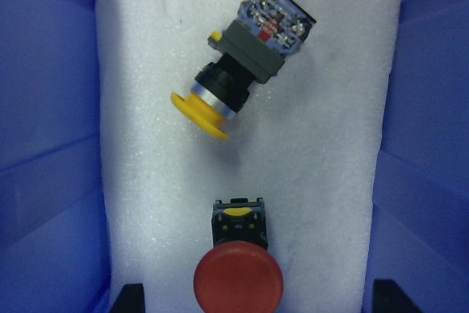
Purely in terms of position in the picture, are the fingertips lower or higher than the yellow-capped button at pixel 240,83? Lower.
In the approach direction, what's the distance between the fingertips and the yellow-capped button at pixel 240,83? Approx. 4.2 cm.
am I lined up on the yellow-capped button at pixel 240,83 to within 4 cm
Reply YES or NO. NO.
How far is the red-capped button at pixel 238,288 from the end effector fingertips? Approx. 0.9 cm.
